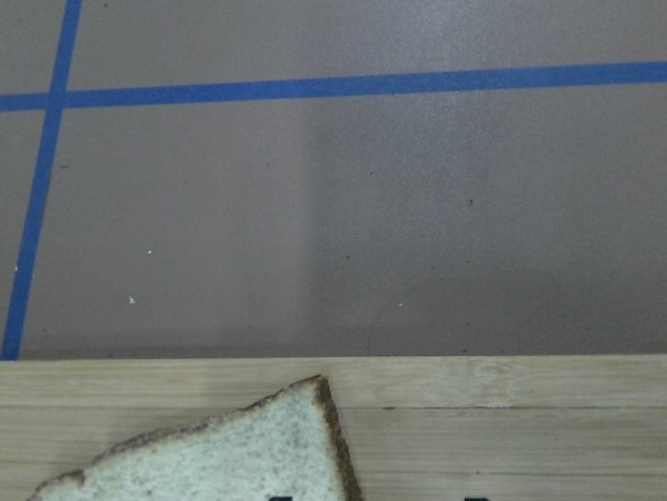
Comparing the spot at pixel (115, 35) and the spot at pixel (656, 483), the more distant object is the spot at pixel (115, 35).
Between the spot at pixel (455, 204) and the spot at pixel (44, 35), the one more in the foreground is the spot at pixel (455, 204).
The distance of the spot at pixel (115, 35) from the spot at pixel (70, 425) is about 0.202 m.
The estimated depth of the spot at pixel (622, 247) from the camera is 0.211 m.
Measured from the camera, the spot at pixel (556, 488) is 0.180 m away.
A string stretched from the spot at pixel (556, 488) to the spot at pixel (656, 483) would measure 0.034 m.
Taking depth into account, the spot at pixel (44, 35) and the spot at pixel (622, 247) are 0.318 m apart.
